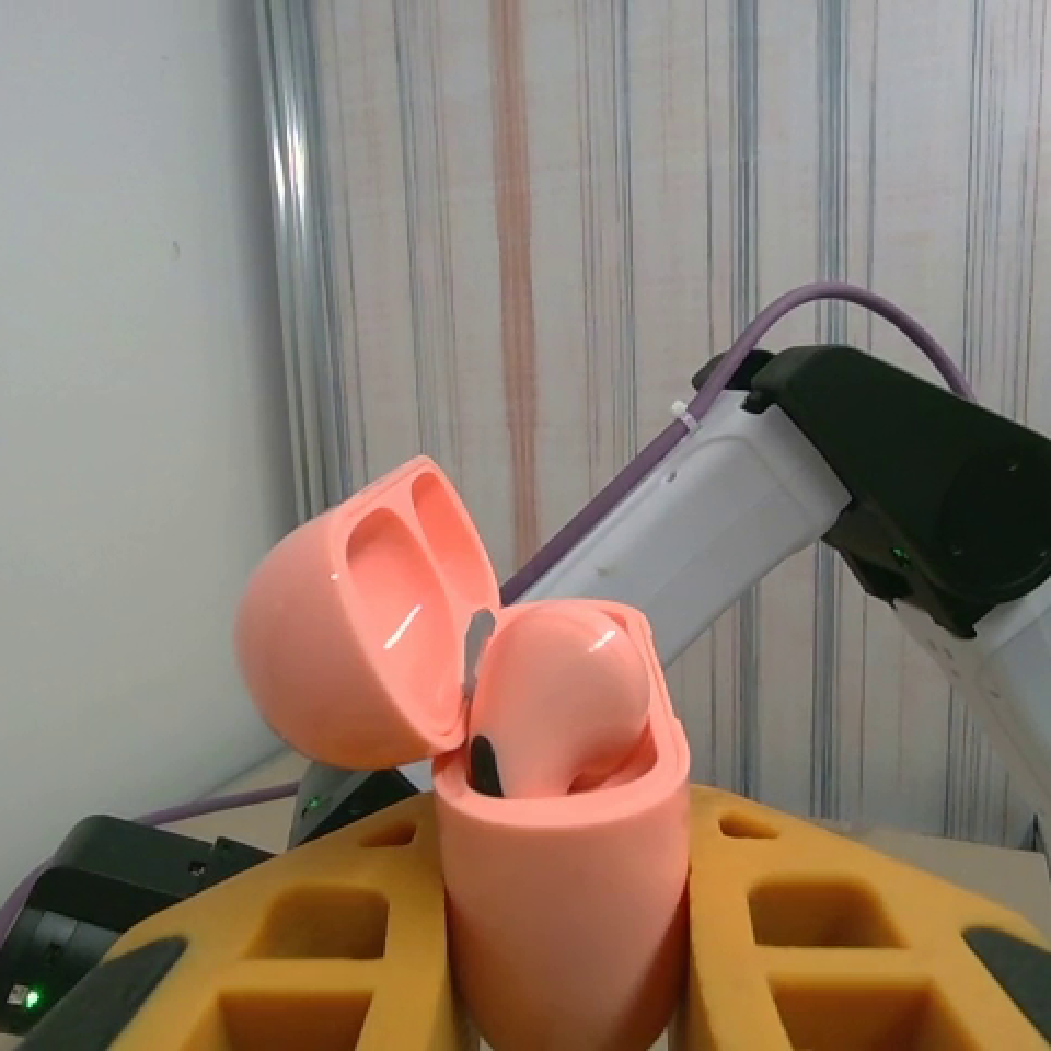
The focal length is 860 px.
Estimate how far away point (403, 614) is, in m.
0.078
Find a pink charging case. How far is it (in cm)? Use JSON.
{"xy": [563, 885], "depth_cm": 6.4}
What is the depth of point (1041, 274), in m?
0.674
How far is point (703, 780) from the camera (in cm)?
85.7
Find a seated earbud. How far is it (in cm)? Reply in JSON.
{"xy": [559, 710], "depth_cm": 6.9}
